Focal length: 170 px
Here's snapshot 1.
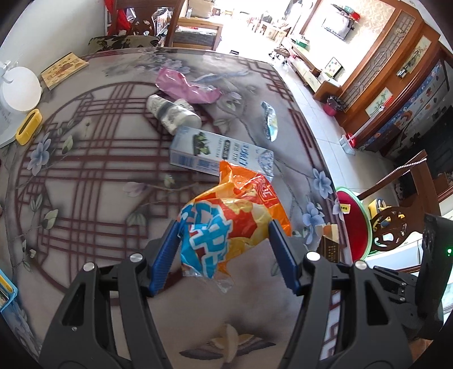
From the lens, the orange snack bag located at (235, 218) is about 11 cm away.
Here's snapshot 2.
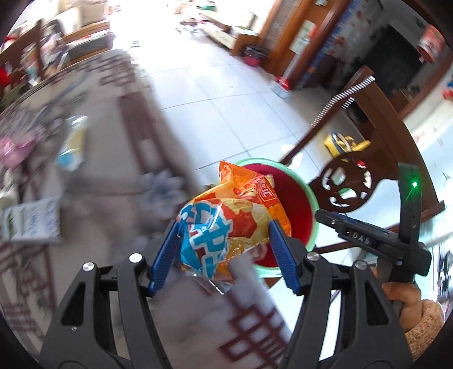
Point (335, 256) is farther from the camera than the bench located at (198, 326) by 93 cm.
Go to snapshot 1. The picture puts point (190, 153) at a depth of 22 cm.
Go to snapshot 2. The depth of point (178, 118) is 123 cm.
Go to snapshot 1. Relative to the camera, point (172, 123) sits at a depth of 24 cm.
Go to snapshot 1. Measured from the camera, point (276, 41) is 323 cm away.
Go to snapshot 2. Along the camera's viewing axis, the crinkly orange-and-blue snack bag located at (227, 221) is 11 cm out.
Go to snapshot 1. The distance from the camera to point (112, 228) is 19 cm.
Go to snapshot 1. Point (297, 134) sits 37 cm from the camera.
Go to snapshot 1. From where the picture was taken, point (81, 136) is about 23 cm away.
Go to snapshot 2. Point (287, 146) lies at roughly 142 cm from the camera.
